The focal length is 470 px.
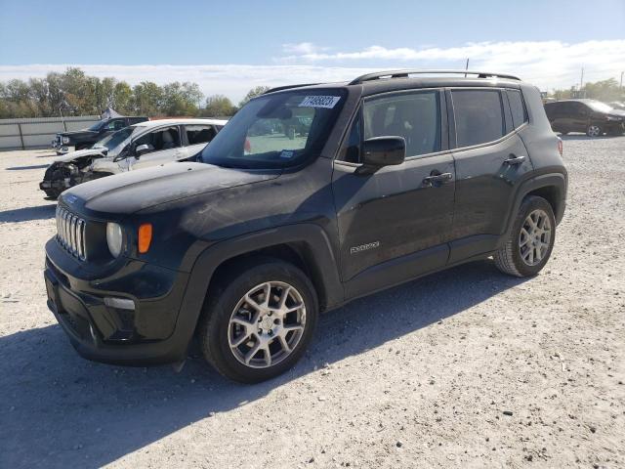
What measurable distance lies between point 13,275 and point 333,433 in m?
4.63

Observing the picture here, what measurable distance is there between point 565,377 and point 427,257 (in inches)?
50.6

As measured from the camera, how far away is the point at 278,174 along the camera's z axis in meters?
3.17

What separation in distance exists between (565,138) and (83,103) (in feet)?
204

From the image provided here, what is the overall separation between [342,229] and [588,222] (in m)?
5.20

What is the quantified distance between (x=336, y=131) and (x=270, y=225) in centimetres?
89

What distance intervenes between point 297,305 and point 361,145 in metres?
1.24

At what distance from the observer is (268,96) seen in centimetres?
425

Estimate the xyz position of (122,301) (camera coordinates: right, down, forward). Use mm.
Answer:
(-1082, 381, 2670)

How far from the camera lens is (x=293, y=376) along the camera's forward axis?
10.6 ft

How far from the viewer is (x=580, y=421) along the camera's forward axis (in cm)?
263

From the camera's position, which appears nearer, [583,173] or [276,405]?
[276,405]

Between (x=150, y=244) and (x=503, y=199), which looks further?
(x=503, y=199)

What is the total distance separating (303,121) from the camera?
140 inches

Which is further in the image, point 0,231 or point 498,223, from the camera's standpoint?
point 0,231

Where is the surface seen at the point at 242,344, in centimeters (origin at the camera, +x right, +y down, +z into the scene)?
(-46, 73, 311)

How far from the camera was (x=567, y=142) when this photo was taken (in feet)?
63.7

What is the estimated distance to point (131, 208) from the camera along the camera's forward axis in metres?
2.77

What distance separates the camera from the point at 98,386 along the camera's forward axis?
10.5 feet

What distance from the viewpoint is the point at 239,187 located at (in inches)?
118

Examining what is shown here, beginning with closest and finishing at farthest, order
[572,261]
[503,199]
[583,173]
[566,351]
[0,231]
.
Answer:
1. [566,351]
2. [503,199]
3. [572,261]
4. [0,231]
5. [583,173]

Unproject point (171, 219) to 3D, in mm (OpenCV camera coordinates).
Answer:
(-818, -88, 2717)

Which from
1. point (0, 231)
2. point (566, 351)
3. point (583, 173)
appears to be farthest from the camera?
point (583, 173)
